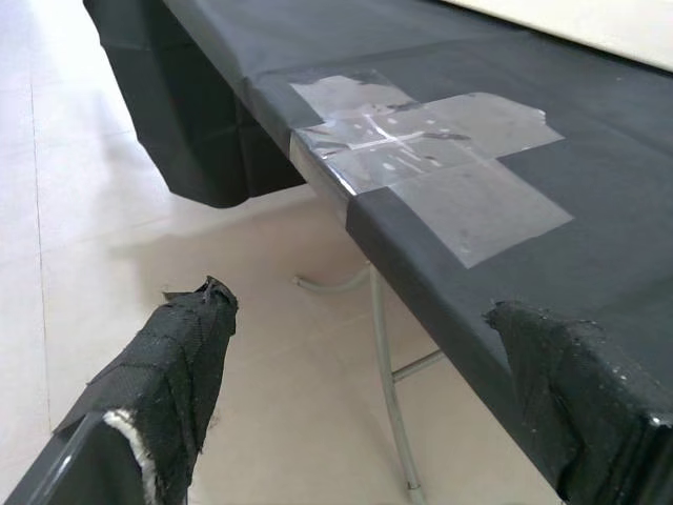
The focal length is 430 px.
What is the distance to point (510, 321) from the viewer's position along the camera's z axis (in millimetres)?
108

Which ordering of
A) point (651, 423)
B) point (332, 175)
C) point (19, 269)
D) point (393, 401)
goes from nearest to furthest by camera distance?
point (651, 423) → point (332, 175) → point (393, 401) → point (19, 269)

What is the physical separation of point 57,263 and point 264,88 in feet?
3.564

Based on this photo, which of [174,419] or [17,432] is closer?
[174,419]

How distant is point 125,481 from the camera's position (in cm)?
6.0

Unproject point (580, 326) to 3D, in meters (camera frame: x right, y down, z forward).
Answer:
(0.044, 0.012, 0.079)

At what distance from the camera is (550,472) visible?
0.257ft

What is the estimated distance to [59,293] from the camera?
102.3 centimetres

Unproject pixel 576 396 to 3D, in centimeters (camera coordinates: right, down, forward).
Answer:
(4.0, 2.3, 7.2)

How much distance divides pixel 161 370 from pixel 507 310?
0.098m

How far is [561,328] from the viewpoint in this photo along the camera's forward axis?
0.260 feet

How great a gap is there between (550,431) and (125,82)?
962mm

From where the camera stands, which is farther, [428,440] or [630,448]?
[428,440]

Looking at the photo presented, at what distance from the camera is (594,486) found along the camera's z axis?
0.068m

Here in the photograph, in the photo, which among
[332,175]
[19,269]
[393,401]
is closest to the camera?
[332,175]

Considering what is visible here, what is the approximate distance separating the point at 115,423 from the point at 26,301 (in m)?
1.189

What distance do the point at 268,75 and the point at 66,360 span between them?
0.889 metres

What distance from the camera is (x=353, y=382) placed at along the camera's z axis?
883 millimetres

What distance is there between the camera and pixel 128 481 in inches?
2.39

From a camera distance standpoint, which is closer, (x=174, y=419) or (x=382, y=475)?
(x=174, y=419)

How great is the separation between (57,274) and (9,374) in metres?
0.280

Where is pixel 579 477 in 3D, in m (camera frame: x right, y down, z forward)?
(0.040, 0.036, 0.071)

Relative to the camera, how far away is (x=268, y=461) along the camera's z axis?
774mm
